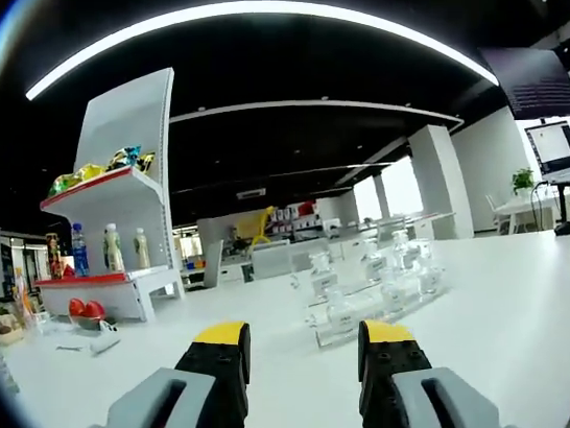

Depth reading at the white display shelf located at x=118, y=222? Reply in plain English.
847 mm from the camera.
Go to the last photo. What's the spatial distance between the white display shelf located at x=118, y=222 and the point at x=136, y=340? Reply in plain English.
Estimated: 673 mm.
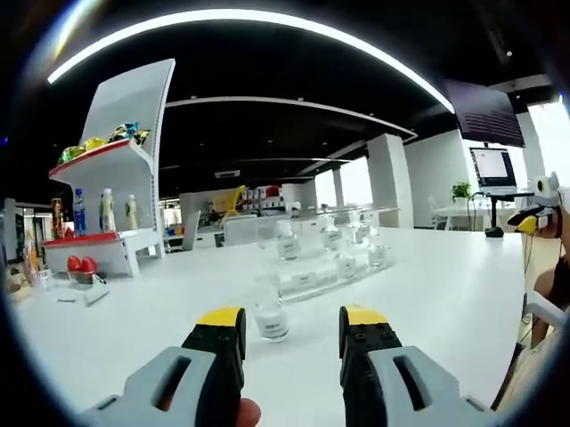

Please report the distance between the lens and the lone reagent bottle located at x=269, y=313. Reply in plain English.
About 212 mm from the camera.
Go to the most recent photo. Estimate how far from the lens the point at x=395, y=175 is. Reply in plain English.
I'd say 3896 mm.
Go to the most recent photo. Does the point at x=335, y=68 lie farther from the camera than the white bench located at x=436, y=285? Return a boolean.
True
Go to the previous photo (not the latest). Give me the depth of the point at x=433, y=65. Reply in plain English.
Roughly 2077 mm from the viewpoint.
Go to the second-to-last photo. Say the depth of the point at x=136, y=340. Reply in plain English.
I'd say 401 mm.
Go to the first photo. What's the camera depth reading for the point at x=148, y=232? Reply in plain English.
The camera is 880 mm from the point at x=148, y=232.
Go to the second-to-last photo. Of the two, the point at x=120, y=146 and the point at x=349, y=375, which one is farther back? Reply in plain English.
The point at x=120, y=146, it's more distant.
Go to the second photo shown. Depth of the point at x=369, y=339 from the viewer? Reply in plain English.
Roughly 58 mm.
